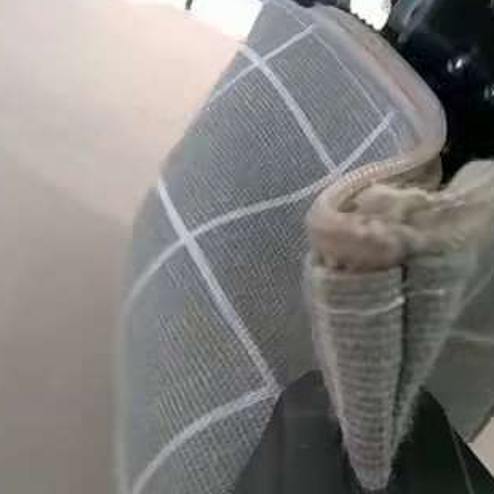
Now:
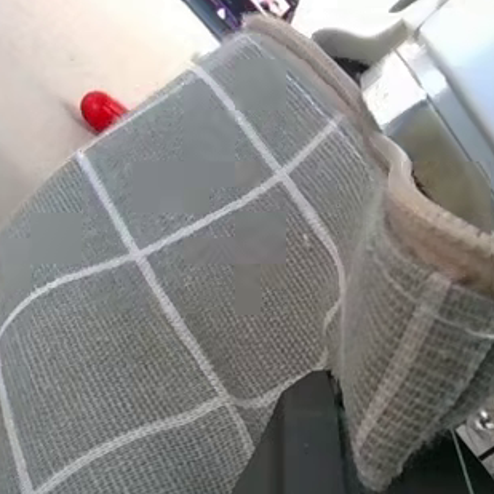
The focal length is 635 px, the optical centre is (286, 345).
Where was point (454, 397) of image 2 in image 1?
on the gripper
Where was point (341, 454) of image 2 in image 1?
on the gripper
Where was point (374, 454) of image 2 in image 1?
on the gripper
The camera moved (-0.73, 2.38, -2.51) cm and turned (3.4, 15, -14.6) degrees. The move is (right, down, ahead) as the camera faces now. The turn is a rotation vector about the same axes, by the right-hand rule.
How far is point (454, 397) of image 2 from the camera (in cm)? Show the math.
Same point in image 1: it moves with the camera, so can't triangulate
Estimated depth ≈ 6.4 cm
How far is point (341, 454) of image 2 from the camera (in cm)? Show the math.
Same point in image 1: it moves with the camera, so can't triangulate
Estimated depth ≈ 6.8 cm
